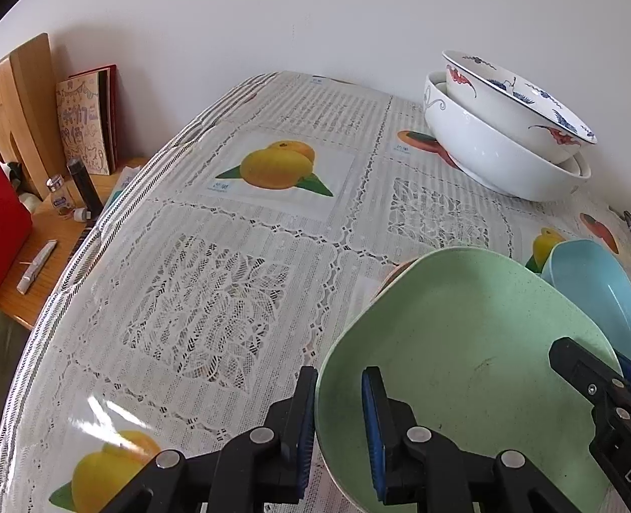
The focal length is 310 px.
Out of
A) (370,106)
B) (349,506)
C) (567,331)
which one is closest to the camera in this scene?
(349,506)

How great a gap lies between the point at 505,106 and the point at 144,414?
315 millimetres

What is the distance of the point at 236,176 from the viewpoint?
0.737ft

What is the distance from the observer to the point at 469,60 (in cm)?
27.6

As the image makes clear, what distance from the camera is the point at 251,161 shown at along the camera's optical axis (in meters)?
0.24

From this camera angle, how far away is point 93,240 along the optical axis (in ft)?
0.59

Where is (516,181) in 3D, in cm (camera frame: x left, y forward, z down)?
(-16.8, 22.0, -7.0)

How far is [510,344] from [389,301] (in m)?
0.08

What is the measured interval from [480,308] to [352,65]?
1.174 ft

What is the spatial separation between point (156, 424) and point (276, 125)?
261 mm

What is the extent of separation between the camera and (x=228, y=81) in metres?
0.41

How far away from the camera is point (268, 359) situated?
14.4 cm

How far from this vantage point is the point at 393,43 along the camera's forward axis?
1.061 feet

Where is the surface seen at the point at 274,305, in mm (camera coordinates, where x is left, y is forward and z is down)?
(22, 162, 26)

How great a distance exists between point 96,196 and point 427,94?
0.49m

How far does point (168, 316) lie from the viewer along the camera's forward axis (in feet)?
0.50

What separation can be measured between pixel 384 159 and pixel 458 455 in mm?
243

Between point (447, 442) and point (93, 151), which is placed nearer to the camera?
point (447, 442)

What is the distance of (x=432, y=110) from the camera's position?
9.65 inches

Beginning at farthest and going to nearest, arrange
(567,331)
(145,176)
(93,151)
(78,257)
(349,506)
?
(93,151) > (145,176) > (78,257) > (567,331) > (349,506)

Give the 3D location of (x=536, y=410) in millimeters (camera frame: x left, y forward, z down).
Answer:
(-118, 119, 79)

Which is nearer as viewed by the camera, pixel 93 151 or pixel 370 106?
pixel 370 106

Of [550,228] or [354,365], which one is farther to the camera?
[550,228]
